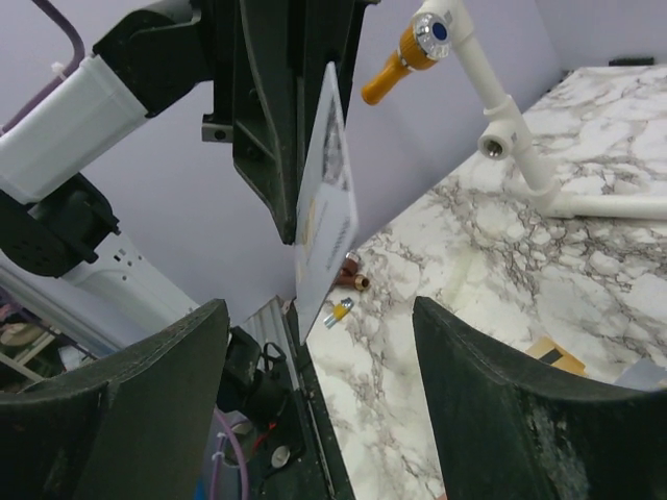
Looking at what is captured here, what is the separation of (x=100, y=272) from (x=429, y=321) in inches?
16.07

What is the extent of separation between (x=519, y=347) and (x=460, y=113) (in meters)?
0.530

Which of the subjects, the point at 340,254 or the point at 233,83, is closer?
the point at 340,254

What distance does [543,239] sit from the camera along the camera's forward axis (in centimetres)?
52.1

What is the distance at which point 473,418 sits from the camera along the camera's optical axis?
0.251 ft

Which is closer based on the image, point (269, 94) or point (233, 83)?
point (269, 94)

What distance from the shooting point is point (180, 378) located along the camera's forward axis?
0.312 feet

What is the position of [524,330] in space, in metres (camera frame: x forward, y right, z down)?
(0.445, 0.206, 0.086)

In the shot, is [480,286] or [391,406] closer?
[391,406]

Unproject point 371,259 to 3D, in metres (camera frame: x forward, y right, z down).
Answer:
(0.740, 0.063, 0.014)

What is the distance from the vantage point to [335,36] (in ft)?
0.587

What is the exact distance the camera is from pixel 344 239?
88mm

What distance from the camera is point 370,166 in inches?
31.58

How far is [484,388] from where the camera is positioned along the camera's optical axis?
7.1cm

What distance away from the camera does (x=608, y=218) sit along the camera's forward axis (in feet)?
1.578

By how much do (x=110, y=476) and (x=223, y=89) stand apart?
192mm

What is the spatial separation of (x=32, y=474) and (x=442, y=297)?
54.0 centimetres
